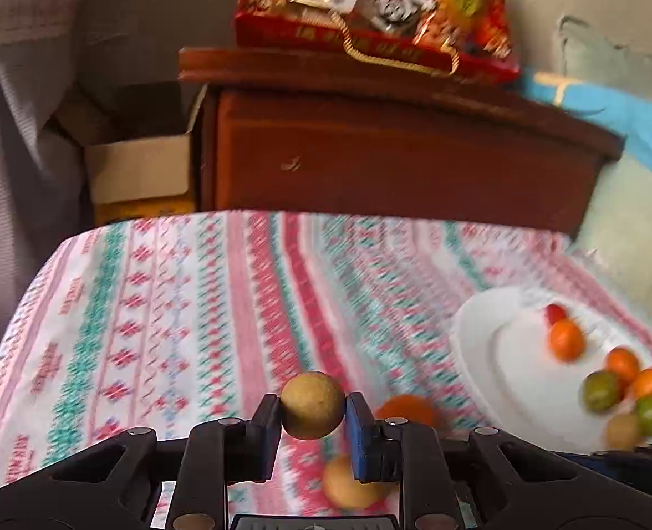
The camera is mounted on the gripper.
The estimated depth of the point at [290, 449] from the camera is 18.8 centimeters.
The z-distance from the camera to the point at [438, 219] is 41.0 centimeters.
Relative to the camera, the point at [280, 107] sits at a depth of 32.1 centimeters.
